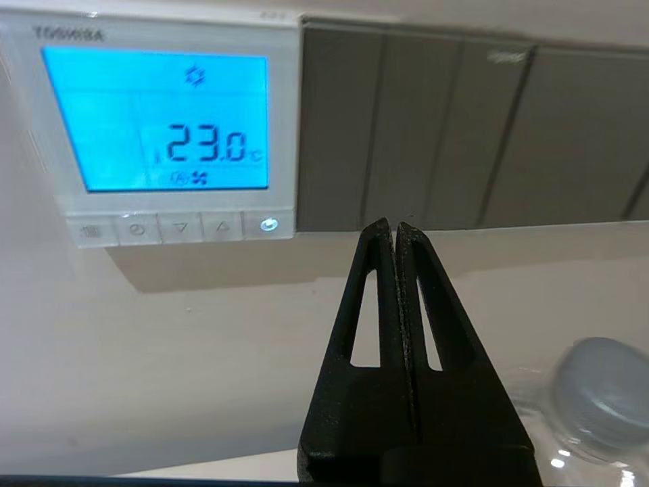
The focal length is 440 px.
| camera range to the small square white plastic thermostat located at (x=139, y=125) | 15.3 centimeters |
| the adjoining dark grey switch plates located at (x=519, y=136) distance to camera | 17.8 centimeters |
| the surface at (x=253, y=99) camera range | 15.3 centimeters |
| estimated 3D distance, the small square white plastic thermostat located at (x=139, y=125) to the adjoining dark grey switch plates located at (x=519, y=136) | 14.5 centimeters |
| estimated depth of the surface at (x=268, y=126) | 15.9 centimeters |
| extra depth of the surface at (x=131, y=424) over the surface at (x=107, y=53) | 15.5 centimeters |
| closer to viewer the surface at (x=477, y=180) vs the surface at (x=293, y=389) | the surface at (x=477, y=180) |
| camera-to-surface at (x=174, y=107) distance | 15.1 centimeters |
